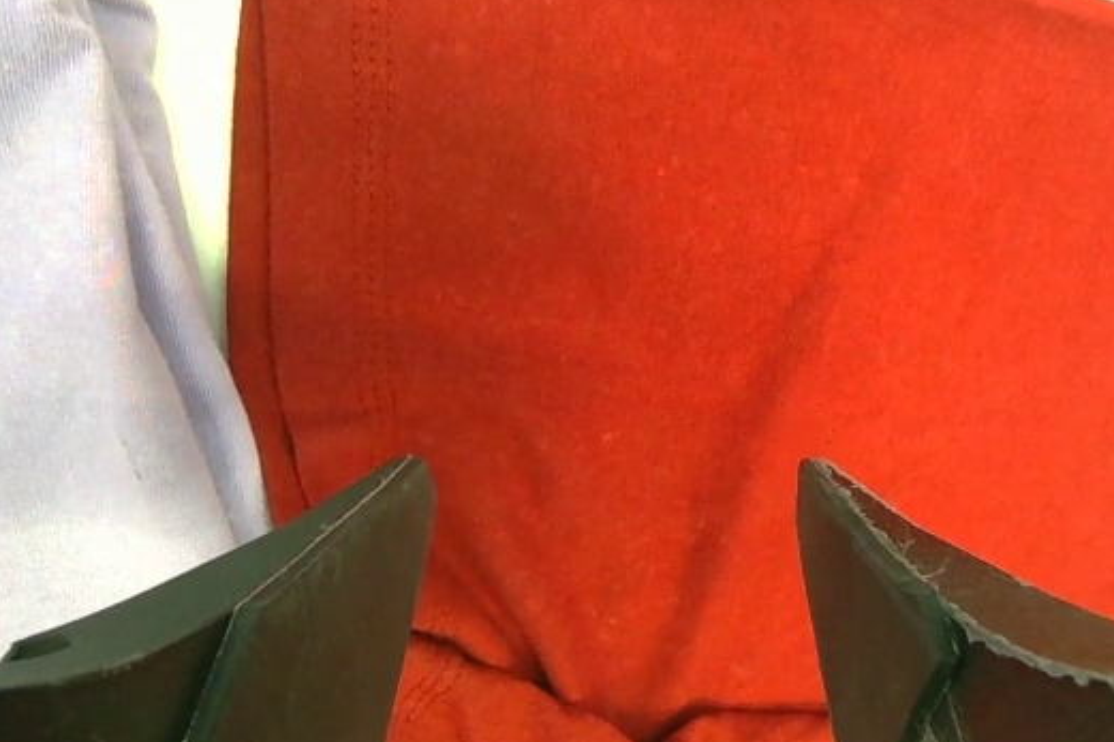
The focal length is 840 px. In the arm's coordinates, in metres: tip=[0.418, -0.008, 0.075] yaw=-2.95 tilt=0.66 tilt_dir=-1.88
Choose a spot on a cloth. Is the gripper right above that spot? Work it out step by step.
Cloth: pixel (110, 458)
Spot straight below the gripper: (533, 374)
Gap right in the picture: about -0.083 m
Gap up in the picture: about 0.001 m
Picture right, in the arm's axes = (cos(yaw), sin(yaw)) = (cos(-2.95), sin(-2.95)) = (-0.982, -0.190)
Picture up, in the arm's axes = (-sin(yaw), cos(yaw)) = (0.190, -0.982)
Move = gap right * picture right + gap up * picture up = -0.083 * (-0.982, -0.190) + 0.001 * (0.190, -0.982) = (0.082, 0.015) m
New position = tip + move = (0.418, -0.008) + (0.082, 0.015) = (0.500, 0.007) m
Distance to move = sqrt(0.082^2 + 0.015^2) = 0.083 m
Lined up (within 0.02 m)? 0.083 >= 0.02, so no
